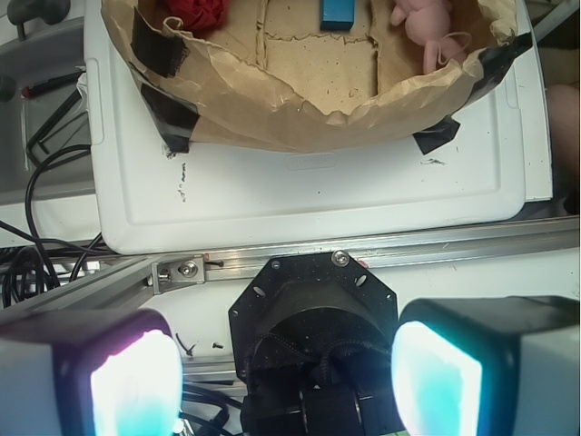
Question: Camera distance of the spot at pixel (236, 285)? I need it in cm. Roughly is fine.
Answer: around 30 cm

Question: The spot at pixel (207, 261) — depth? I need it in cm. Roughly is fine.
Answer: around 29 cm

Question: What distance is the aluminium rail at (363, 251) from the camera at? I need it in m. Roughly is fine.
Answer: around 0.29 m

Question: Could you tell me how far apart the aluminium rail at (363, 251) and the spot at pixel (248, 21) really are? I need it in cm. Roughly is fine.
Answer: around 25 cm

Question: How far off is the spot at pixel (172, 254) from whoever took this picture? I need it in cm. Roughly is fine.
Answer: around 29 cm

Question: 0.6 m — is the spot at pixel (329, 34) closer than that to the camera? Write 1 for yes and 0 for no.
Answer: 1

